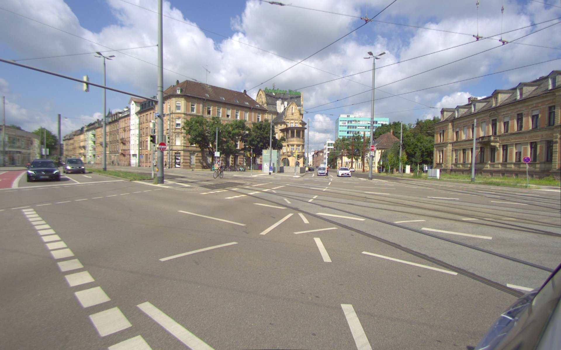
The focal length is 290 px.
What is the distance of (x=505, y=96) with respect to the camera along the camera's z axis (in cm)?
4495

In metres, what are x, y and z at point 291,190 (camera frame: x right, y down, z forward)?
(0.88, 1.07, 17.73)

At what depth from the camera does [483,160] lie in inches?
1934

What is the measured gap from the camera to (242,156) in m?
72.6

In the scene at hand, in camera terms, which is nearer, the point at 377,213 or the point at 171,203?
the point at 377,213

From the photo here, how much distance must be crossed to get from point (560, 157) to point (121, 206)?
4501 centimetres

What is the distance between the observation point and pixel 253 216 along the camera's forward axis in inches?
327

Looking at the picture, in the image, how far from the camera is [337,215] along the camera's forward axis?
8.93 metres

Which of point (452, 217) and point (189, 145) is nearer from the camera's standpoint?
point (452, 217)

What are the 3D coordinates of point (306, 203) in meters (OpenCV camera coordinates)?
(1.19, 1.23, 11.65)

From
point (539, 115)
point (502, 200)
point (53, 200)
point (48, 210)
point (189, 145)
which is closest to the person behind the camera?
point (48, 210)

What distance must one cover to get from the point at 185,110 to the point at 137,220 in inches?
2312

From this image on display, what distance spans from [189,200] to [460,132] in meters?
59.7

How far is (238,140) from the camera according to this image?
2839 inches

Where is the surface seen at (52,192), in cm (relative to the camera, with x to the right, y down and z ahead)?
(-1094, 98, 1413)

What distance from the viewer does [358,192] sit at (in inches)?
649

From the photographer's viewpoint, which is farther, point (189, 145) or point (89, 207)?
point (189, 145)

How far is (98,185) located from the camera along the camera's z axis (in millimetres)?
17821

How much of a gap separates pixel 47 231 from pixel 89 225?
0.81 metres

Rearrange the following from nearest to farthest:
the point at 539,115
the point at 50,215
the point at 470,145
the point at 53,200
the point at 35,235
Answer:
the point at 35,235 < the point at 50,215 < the point at 53,200 < the point at 539,115 < the point at 470,145

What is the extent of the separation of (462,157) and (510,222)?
5438 centimetres

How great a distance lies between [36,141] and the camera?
69.0 metres

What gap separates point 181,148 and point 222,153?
886cm
